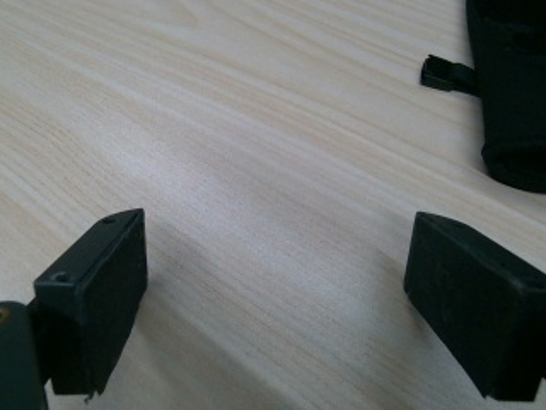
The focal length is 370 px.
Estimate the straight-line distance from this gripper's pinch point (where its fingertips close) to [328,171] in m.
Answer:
0.031

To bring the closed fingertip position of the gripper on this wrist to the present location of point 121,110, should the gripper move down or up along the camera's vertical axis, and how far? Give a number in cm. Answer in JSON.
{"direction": "up", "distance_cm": 4.2}

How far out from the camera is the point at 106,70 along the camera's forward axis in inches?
5.72

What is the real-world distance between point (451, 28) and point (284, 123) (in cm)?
9.5

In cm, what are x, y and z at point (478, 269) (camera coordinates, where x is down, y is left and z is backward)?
(1.2, -3.7, -7.0)

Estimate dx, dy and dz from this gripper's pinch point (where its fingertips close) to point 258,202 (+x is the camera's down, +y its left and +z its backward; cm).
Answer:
(-0.7, 0.4, -0.8)

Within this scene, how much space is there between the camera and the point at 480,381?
7.0cm

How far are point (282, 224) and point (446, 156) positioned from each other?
2.56 inches

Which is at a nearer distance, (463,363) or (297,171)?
(463,363)

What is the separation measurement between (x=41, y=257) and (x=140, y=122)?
0.058 meters

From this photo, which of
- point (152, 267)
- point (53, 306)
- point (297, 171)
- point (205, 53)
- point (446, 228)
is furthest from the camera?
point (205, 53)

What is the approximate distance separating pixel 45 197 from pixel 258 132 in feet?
0.249

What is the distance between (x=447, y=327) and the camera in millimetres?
79

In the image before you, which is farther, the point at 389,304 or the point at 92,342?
the point at 389,304

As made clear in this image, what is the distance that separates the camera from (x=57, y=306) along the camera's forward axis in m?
0.057

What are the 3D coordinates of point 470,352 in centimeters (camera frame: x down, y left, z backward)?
(2.8, -3.7, -7.3)

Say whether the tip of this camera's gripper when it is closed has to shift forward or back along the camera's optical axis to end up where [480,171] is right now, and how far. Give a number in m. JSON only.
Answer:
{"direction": "forward", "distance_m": 0.021}

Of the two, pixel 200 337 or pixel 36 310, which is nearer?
pixel 36 310

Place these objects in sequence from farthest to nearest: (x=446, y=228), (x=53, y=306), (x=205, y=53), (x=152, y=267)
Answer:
1. (x=205, y=53)
2. (x=152, y=267)
3. (x=446, y=228)
4. (x=53, y=306)

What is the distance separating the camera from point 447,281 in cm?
7.8

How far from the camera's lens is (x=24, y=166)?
12.0cm

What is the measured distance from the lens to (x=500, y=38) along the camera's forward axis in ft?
0.509

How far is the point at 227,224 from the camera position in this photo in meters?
0.116

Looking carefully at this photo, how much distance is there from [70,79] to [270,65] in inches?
3.18

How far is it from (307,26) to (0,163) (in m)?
0.136

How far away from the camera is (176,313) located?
102mm

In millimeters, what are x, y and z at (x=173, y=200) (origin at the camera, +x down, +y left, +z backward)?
(-1, 33, -119)
